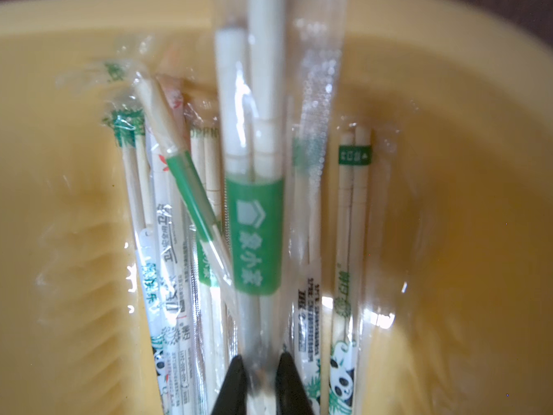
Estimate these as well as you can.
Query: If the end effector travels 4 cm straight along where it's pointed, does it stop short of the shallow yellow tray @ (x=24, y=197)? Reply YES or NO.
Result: NO
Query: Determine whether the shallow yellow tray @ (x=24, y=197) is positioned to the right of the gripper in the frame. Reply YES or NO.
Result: NO
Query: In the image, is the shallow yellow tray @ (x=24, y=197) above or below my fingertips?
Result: above
